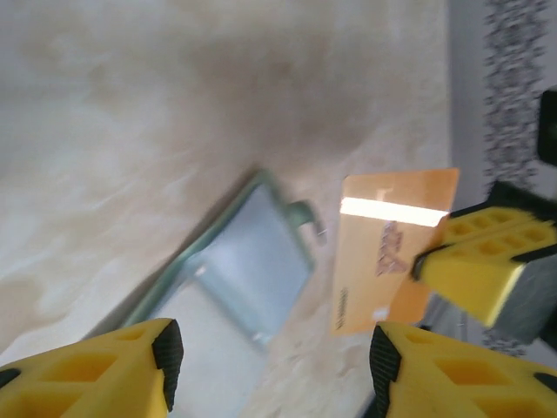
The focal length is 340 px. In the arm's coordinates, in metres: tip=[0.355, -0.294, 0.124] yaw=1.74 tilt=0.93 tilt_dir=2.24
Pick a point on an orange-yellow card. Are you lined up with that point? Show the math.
Orange-yellow card: at (393, 212)
Spot straight below the gripper: (106, 274)
Offset right in the picture ≈ 0.072 m
Offset up in the picture ≈ 0.031 m
Picture right, in the arm's axes = (cos(yaw), sin(yaw)) = (cos(1.74), sin(1.74)) = (-0.168, 0.986)
Picture up, in the arm's axes = (-sin(yaw), cos(yaw)) = (-0.986, -0.168)
Move = offset right × picture right + offset up × picture up = 0.072 × (-0.168, 0.986) + 0.031 × (-0.986, -0.168) = (-0.043, 0.066) m
Goal = tip + move = (0.355, -0.294) + (-0.043, 0.066) = (0.312, -0.228) m
Length of the move = √((-0.043)² + 0.066²) = 0.079 m
Lined up (within 0.02 m)? 0.079 ≥ 0.02, so no
